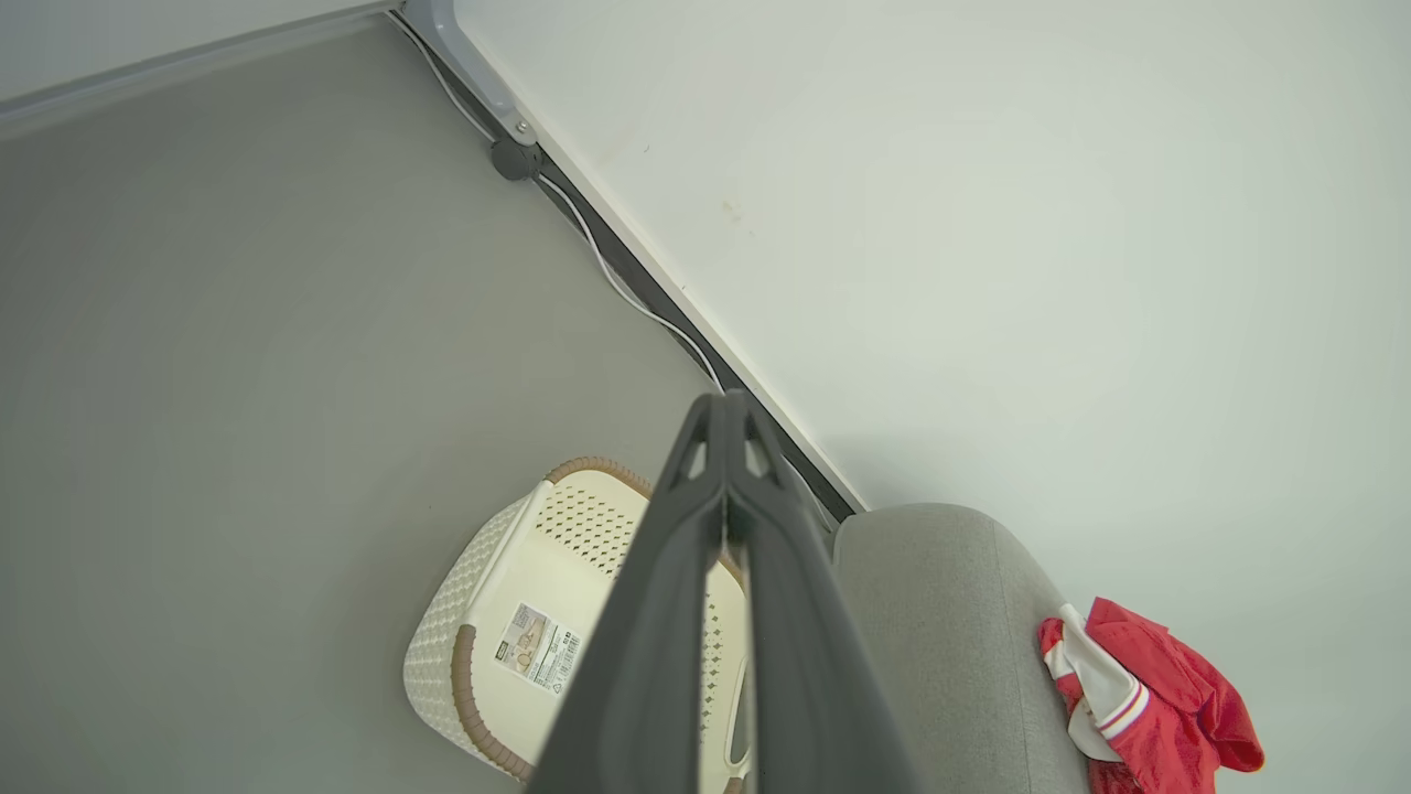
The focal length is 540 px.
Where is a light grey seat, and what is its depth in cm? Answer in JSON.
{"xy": [943, 582], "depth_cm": 60.2}
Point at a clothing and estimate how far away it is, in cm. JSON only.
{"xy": [1159, 718], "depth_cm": 45.3}
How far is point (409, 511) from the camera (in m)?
0.433
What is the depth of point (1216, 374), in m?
0.603
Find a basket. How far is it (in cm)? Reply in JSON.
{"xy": [502, 635], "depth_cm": 45.1}
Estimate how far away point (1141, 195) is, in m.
0.513
